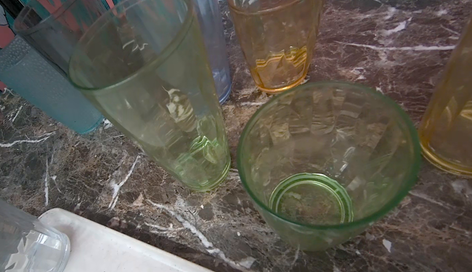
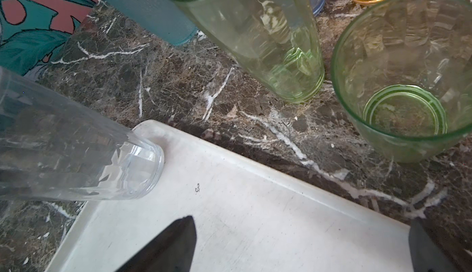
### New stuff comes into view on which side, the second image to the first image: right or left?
Right.

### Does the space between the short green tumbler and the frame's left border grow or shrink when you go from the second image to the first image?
Shrink.

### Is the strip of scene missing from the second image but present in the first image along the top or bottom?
Top.

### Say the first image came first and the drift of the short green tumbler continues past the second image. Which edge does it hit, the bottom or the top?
The top.

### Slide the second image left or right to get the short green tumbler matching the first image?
Left.

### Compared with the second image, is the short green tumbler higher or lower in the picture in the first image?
Lower.

